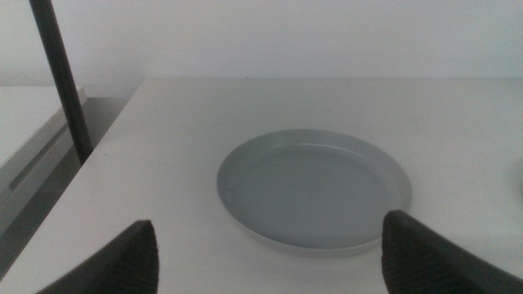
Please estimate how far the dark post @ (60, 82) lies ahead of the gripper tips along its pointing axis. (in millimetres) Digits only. 288
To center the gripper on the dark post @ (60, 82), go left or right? left
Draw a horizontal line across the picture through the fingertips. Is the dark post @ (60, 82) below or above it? above
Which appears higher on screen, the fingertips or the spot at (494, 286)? the fingertips
